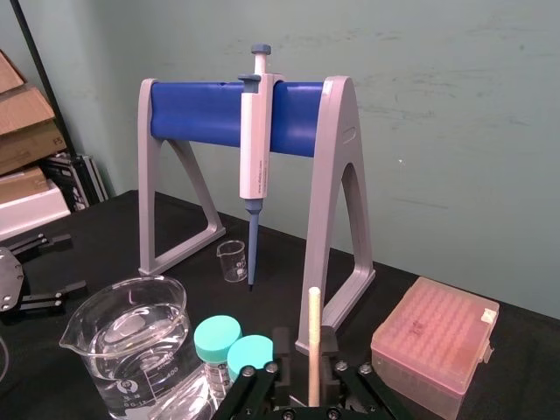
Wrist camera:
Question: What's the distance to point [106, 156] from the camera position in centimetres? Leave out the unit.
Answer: 155.3

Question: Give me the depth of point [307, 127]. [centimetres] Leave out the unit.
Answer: 32.8

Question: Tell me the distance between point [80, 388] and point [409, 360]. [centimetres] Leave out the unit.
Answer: 33.0

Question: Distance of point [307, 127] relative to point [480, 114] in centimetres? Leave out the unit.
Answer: 42.3

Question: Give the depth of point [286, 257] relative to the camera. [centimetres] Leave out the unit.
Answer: 54.3

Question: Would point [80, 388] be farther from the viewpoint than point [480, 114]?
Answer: No

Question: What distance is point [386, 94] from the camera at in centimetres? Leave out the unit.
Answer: 67.7

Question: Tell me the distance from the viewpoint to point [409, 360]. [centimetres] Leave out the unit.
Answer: 30.2

